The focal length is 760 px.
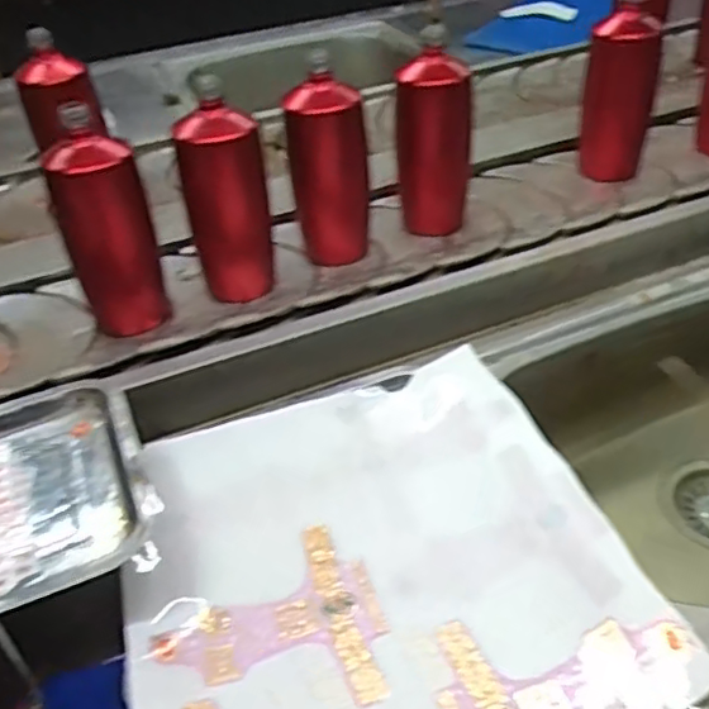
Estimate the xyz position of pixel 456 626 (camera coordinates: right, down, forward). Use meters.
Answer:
(0.064, 0.170, 0.472)

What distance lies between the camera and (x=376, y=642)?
0.472 meters

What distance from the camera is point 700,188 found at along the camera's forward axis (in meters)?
0.873

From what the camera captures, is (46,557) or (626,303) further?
(626,303)

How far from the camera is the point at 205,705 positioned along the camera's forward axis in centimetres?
44.0

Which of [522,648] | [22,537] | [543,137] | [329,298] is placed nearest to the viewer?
[522,648]

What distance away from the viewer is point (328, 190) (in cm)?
76.1

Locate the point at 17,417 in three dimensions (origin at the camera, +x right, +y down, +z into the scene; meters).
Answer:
(-0.270, 0.050, 0.611)

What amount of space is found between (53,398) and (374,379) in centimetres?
26.8

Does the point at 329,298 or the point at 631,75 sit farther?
the point at 631,75

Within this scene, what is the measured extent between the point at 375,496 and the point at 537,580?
5.46 inches

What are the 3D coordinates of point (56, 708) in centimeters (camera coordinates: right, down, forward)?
(-18.0, 21.4, 46.0)

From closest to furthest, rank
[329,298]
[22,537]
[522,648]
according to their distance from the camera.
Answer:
[522,648] < [22,537] < [329,298]

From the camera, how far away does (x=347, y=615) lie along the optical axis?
489mm

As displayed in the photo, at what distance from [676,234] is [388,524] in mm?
508

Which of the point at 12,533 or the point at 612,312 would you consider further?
the point at 612,312

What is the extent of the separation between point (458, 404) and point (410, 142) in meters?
0.320

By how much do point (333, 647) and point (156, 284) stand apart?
0.404 meters

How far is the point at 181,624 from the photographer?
0.487m

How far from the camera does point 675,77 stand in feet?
3.911

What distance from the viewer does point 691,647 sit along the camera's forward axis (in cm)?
42.4

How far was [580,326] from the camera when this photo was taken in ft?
2.410

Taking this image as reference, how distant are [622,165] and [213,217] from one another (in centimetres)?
49.4
